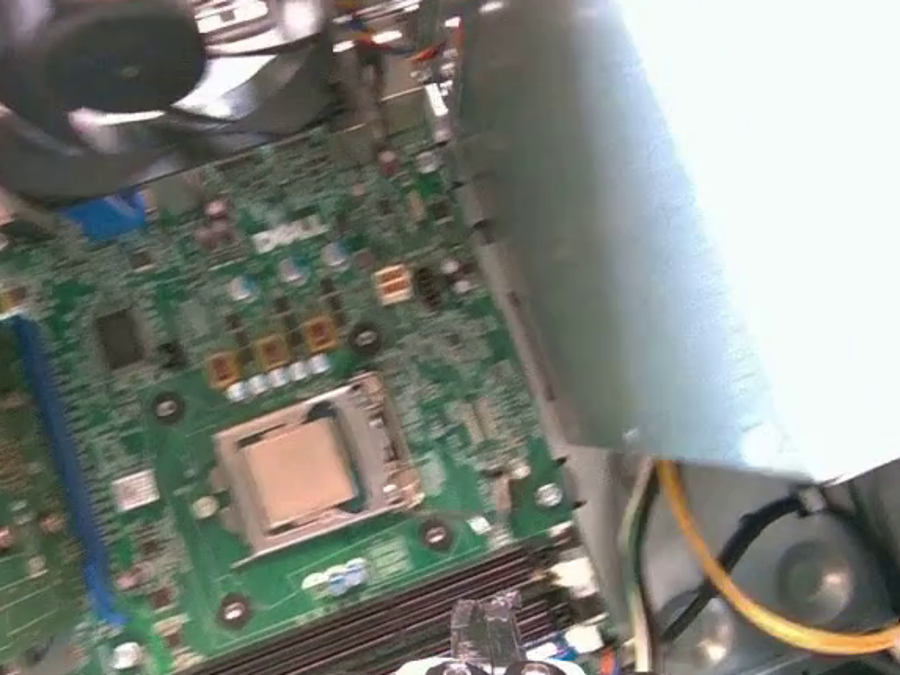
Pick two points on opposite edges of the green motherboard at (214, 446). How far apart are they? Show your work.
True span ≈ 15.6 cm
Edge pixels: (134, 231), (286, 637)
Span in the image = √((286 − 134)² + (637 − 231)²) = 434 px
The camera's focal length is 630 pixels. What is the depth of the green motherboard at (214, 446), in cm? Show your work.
Depth = focal length × true span / span in the image = 630 × 15.6 / 434 = 22.6 cm
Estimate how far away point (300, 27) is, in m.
0.15
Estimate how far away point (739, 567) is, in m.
0.24
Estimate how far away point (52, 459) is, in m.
0.21
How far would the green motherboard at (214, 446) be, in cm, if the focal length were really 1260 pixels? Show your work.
Depth = focal length × true span / span in the image = 1260 × 15.6 / 434 = 45.3 cm
